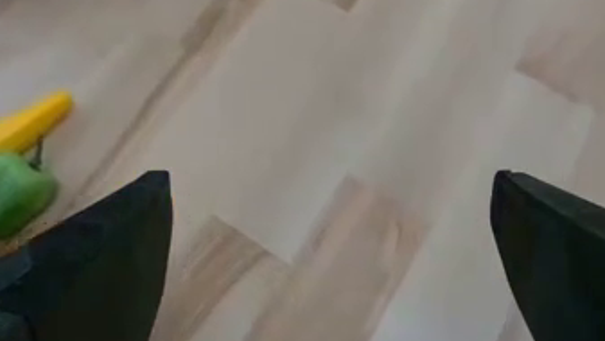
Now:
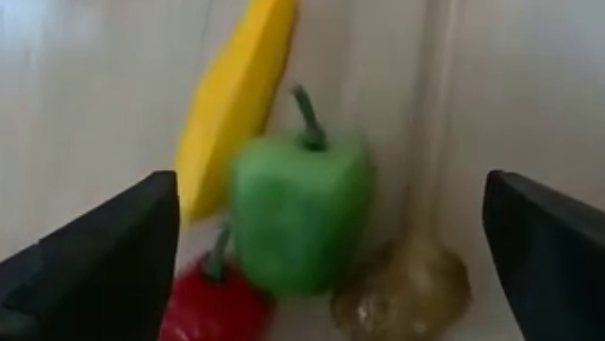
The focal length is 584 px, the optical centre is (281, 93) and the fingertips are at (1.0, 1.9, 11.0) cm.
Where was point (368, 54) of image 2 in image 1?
[86, 145]
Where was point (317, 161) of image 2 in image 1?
[32, 173]
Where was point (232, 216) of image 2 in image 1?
out of view
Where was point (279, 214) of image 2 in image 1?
out of view
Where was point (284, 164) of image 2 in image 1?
[15, 166]
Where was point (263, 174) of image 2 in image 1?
[2, 164]
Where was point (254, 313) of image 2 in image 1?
out of view
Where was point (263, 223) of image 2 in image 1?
out of view
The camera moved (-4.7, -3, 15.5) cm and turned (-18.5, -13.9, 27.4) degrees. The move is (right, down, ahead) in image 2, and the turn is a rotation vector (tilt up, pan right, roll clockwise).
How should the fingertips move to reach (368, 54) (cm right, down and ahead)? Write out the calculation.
Same point in image 1: (86, 145)
Lens distortion: small
Corrected for the turn = (86, 145) rotated by (18.5, 13.9, -27.4) degrees = (230, 11)
Parallax in x = 230 - 368 = -138 px
Pixels from centre = 230 - 281 = -51 px
Depth = (focal length * move right - pixels from centre * move ahead) / parallax = (584 * (-4.7) - (-51) * 15.5) / (-138) = (-2744.8 - (-790.5)) / (-138) = -1954.3 / (-138) = 14.2 cm
Right of the camera = (x - centre x) * depth / focal length = (368 - 281) * 14.2 / 584 = 2.1 cm
Down from the camera = (y - centre y) * depth / focal length = (54 - 93) * 14.2 / 584 = -0.9 cm
From the fingertips = (right, down, depth) - fingertips = (2.1, -0.9, 14.2) - (1.0, 1.9, 11.0) = (1.1, -2.8, 3.2) cm
Would closing now pinch that exact spot? no
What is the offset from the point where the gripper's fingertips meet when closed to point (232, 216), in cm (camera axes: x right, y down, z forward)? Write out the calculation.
Same point in image 1: out of view, so can't triangulate
Depth by eye ~ 12.5 cm
Right of the camera = (x - centre x) * depth / focal length = (232 - 281) * 12.5 / 584 = -1.0 cm
Down from the camera = (y - centre y) * depth / focal length = (216 - 93) * 12.5 / 584 = 2.6 cm
From the fingertips = (right, down, depth) - fingertips = (-1.0, 2.6, 12.5) - (1.0, 1.9, 11.0) = (-2.0, 0.7, 1.5) cm
Would closing now pinch that exact spot? maybe
